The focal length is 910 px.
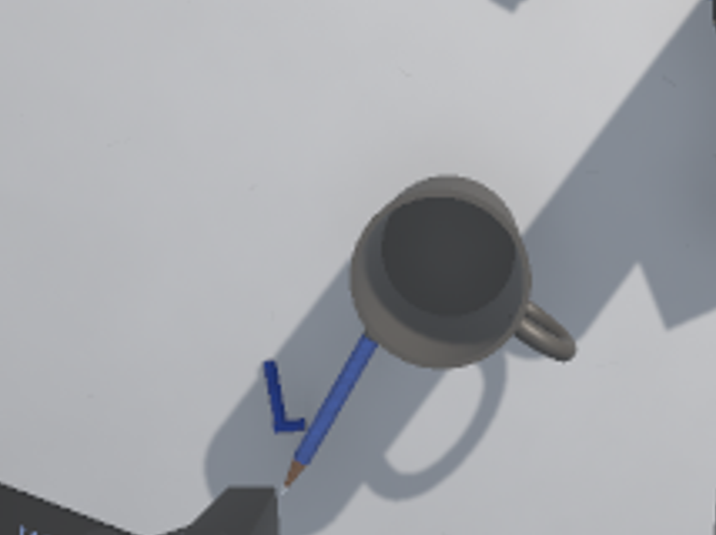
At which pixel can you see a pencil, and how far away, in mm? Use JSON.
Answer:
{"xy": [332, 406], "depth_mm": 491}

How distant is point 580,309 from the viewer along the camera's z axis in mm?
475

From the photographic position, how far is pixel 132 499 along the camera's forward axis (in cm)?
52.5

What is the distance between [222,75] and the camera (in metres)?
0.483

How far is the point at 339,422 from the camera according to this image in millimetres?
502

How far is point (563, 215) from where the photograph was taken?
0.470 meters

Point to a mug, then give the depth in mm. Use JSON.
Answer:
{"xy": [450, 279], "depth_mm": 478}

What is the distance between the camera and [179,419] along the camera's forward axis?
0.514 metres

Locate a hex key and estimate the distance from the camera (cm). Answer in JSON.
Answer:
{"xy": [279, 402], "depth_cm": 49.9}
